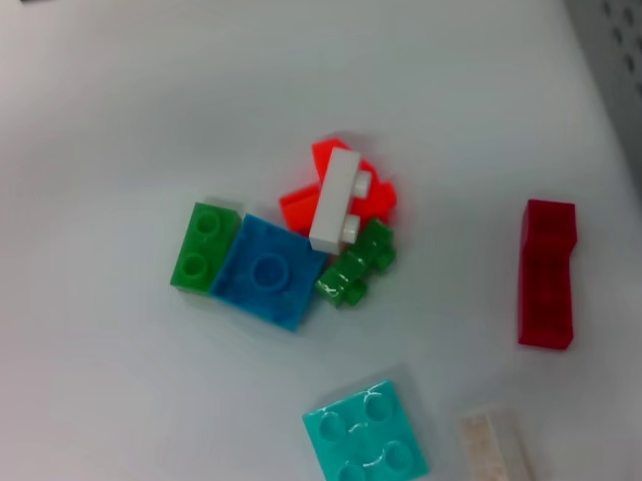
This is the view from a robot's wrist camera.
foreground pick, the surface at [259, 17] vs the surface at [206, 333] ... the surface at [206, 333]
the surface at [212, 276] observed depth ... 22 cm
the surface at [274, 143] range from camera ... 25 cm
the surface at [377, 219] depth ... 22 cm
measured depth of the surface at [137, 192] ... 25 cm
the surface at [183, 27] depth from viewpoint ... 26 cm
